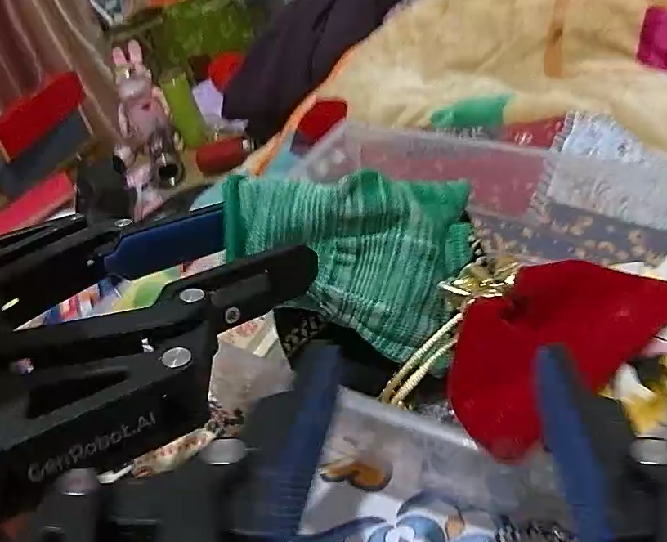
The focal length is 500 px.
Checking the spot at pixel column 29, row 48 against the spot at pixel column 248, row 490, the farther from the camera turns out to be the spot at pixel column 29, row 48.
The camera is separated from the spot at pixel column 492, row 534 by 0.177m.
In camera coordinates, the spot at pixel column 419, row 85 has a depth of 0.612m.
Comparing how far the spot at pixel column 85, row 345 and the spot at pixel column 112, row 244 are from the camera, the nearer is the spot at pixel column 85, row 345.
The spot at pixel column 178, row 481 is at a depth of 0.077m.
